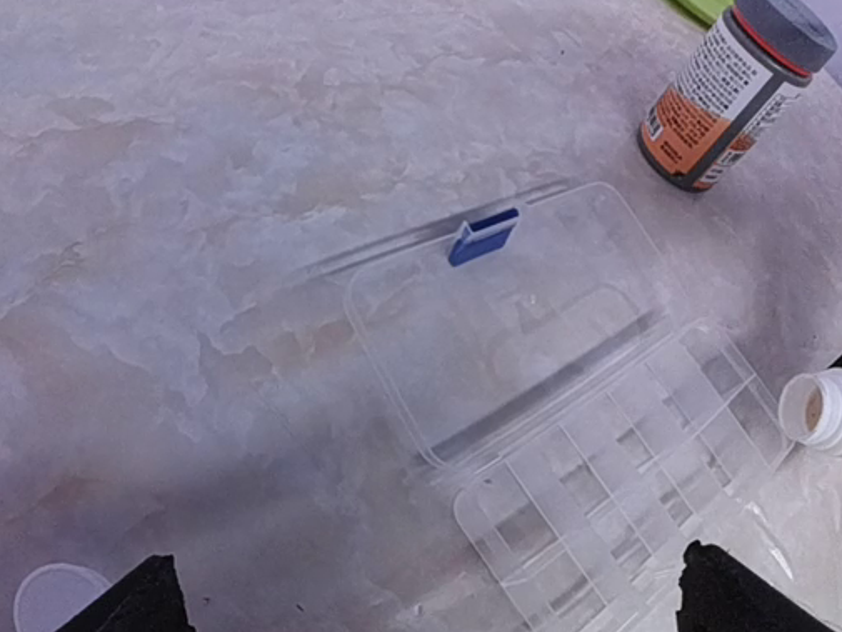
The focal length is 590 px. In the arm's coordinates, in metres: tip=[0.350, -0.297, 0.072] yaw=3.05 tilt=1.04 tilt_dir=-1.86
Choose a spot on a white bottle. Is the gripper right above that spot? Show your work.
White bottle: pixel (836, 411)
Going straight down, the gripper lands at: (361, 603)
Error right in the image ≈ 0.154 m
Error up in the image ≈ 0.046 m
Image right, in the arm's axes = (cos(yaw), sin(yaw)) = (cos(3.05), sin(3.05)) = (-0.996, 0.091)
Image up, in the arm's axes = (-sin(yaw), cos(yaw)) = (-0.091, -0.996)
Move = error right × image right + error up × image up = 0.154 × (-0.996, 0.091) + 0.046 × (-0.091, -0.996) = (-0.158, -0.032) m
Goal = tip + move = (0.350, -0.297) + (-0.158, -0.032) = (0.192, -0.329) m
Length of the move = √((-0.158)² + (-0.032)²) = 0.161 m
Lined up (within 0.02 m)? 0.161 ≥ 0.02, so no
